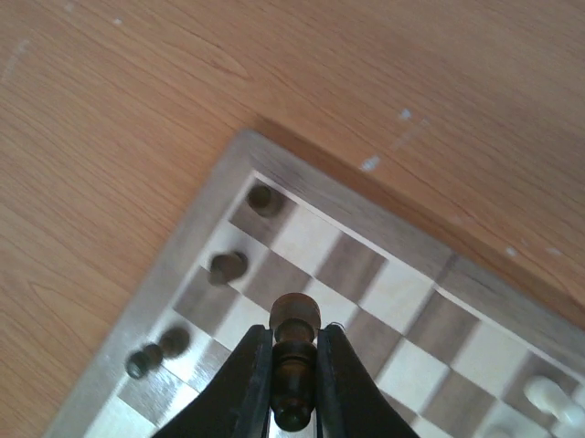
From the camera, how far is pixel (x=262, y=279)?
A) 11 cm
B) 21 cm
B)

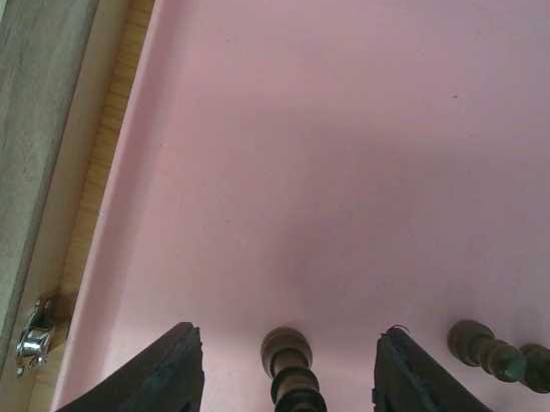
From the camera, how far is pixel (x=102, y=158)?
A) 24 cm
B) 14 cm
B)

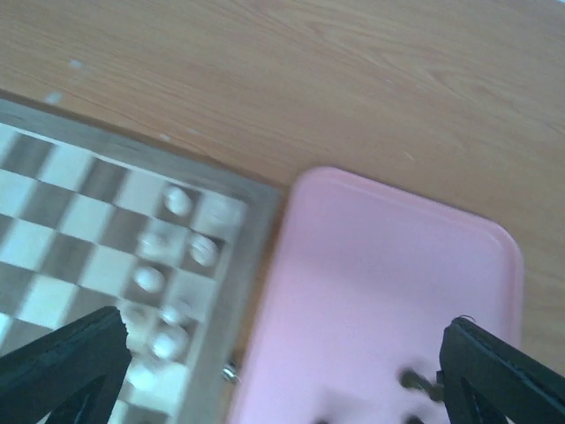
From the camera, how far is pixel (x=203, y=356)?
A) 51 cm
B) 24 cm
B)

